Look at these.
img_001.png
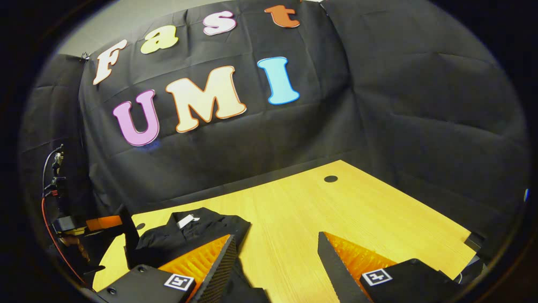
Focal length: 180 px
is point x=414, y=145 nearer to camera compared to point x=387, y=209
No
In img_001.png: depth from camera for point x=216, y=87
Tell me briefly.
About 0.770 metres.
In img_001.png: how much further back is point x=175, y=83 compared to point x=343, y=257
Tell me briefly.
By about 0.630 metres.
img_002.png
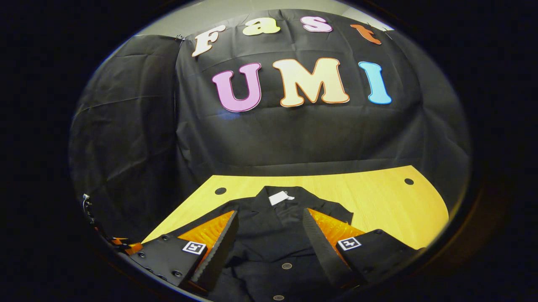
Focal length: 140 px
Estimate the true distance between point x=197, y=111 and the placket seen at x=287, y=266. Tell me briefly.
Roughly 0.914 metres in a straight line.
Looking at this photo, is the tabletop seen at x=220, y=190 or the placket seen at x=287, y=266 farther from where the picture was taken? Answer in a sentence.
The tabletop is further.
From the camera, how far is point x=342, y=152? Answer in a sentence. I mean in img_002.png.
The depth is 0.662 metres.
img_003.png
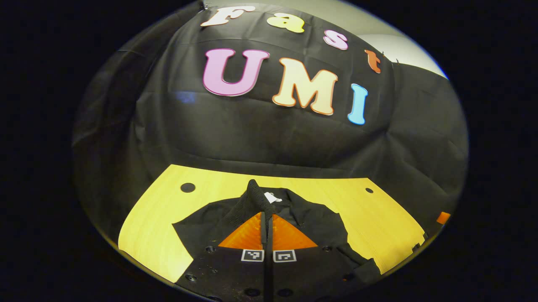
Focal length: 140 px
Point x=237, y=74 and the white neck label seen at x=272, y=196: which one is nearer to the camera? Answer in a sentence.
That's the white neck label seen at x=272, y=196.
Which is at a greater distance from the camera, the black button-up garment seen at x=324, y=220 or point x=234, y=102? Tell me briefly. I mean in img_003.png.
Point x=234, y=102.
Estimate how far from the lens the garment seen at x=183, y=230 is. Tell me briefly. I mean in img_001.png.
Around 0.473 metres.
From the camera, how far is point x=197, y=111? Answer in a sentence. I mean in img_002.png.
Point x=197, y=111 sits about 0.716 metres away.
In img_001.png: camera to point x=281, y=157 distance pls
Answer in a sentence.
It's about 0.922 metres away.
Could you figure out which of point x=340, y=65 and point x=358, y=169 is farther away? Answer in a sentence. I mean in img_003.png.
The farther one is point x=358, y=169.
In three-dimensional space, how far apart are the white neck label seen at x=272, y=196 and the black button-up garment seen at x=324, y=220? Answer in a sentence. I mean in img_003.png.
The distance is about 0.175 metres.
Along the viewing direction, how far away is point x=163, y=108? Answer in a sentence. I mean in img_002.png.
The depth is 0.580 metres.
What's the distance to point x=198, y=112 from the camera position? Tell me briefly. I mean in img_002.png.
Roughly 0.719 metres.
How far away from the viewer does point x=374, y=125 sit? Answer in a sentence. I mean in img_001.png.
I'd say 0.873 metres.
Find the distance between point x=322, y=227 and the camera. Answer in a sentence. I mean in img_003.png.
I'd estimate 0.274 metres.
